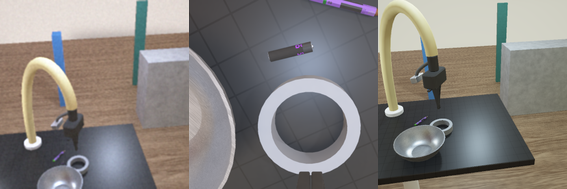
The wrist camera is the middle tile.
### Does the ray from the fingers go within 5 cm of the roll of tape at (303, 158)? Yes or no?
yes

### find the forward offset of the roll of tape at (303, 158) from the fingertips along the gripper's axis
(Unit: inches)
3.7

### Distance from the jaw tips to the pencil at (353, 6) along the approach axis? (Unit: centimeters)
9.8

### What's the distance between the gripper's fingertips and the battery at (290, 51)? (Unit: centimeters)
12.4

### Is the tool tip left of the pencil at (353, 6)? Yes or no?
yes

